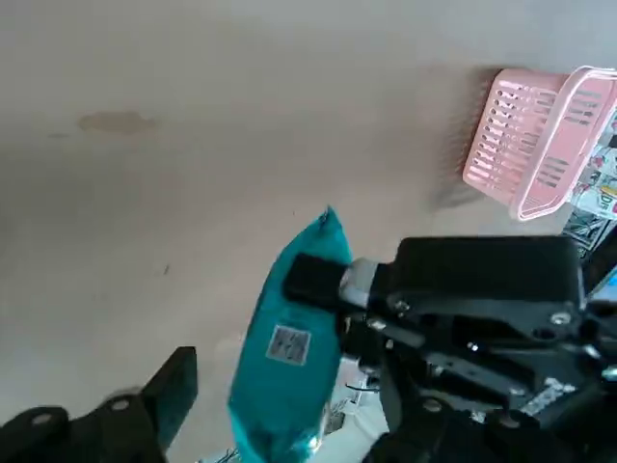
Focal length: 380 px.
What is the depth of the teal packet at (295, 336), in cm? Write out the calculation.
Actual size ≈ 4.2 cm
Endpoints: (249, 326), (339, 347)
Size in pixels = √((339 − 249)² + (347 − 326)²) = 92 px
Depth = focal length × actual size ÷ size in pixels = 380 × 4.2 ÷ 92 = 17.3 cm
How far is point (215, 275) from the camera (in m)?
0.564
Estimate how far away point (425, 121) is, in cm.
65.0
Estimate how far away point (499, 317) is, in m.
0.134
